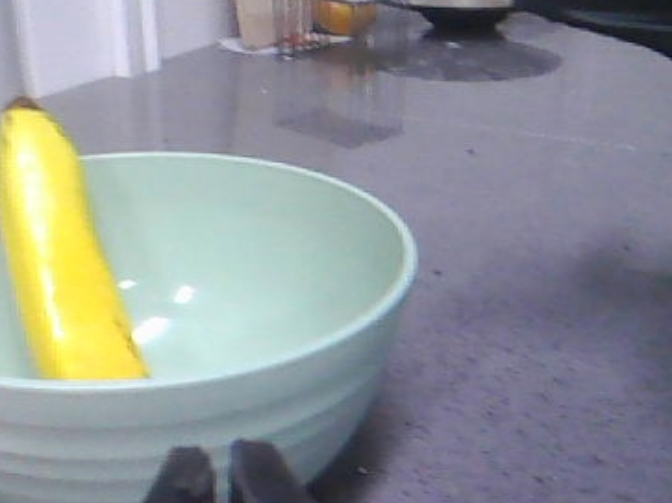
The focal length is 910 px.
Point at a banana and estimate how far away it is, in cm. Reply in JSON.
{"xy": [74, 317], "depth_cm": 34.2}
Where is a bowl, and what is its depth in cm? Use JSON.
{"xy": [263, 274], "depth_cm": 39.7}
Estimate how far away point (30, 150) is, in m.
0.37
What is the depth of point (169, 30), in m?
1.02
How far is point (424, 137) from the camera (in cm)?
76.1
